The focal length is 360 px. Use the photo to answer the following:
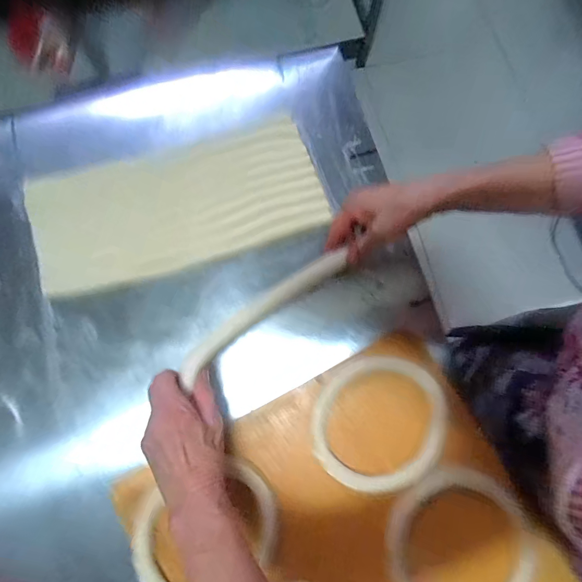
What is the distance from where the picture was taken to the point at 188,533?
30.1 cm

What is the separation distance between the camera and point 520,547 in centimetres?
43.5

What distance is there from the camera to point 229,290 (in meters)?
0.491

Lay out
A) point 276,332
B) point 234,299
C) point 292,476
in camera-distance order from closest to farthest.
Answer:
point 292,476 → point 234,299 → point 276,332

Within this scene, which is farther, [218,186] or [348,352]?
[348,352]

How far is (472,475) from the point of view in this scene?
43.1cm

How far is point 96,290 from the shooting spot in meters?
0.483

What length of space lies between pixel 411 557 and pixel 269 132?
1.920ft

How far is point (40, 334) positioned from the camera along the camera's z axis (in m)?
0.469

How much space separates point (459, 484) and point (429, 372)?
133mm

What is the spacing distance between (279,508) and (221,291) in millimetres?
275

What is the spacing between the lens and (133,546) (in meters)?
0.416

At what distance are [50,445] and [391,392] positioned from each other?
0.429 m

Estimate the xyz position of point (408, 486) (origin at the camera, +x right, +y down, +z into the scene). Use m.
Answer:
(0.142, 0.236, 0.433)

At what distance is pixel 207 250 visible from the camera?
0.498m

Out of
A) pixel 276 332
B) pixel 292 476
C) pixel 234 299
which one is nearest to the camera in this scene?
pixel 292 476

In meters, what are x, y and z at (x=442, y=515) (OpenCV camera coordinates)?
(0.196, 0.290, 0.465)

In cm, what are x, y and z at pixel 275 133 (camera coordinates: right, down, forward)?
(-2.3, -22.7, 51.7)

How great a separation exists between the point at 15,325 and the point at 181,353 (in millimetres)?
218

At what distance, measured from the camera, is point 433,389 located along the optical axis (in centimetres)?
45.8

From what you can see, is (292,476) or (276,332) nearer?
(292,476)

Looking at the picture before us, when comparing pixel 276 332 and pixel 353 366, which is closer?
pixel 353 366

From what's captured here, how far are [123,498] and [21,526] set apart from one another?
0.118 m
